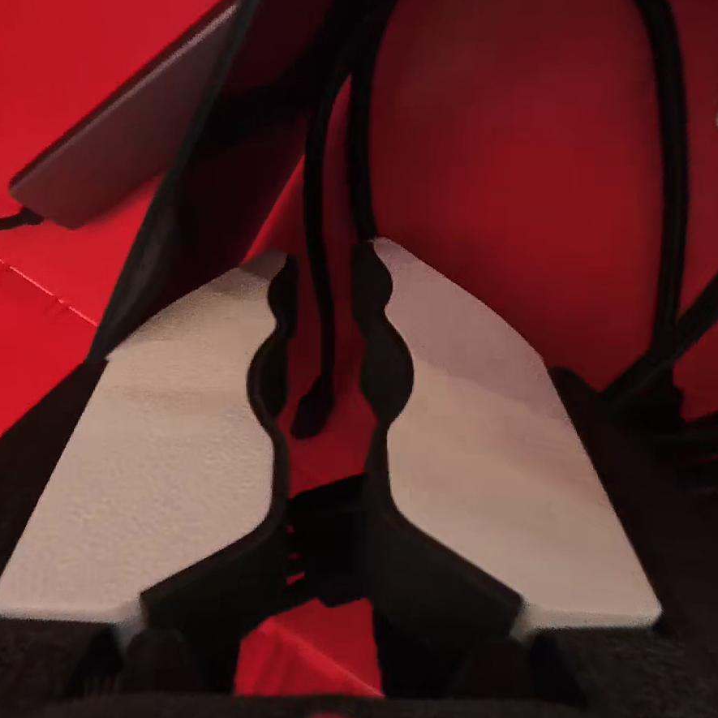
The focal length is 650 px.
- farther from camera (the surface at (x=685, y=625) vs the surface at (x=334, y=361)): the surface at (x=334, y=361)
- distance camera to the surface at (x=516, y=271): 15.3 centimetres
- the surface at (x=303, y=621) depth beyond the surface at (x=702, y=163): 7.0 centimetres
- depth reading for the surface at (x=539, y=423): 8.7 centimetres
- depth to the surface at (x=88, y=432): 8.2 centimetres
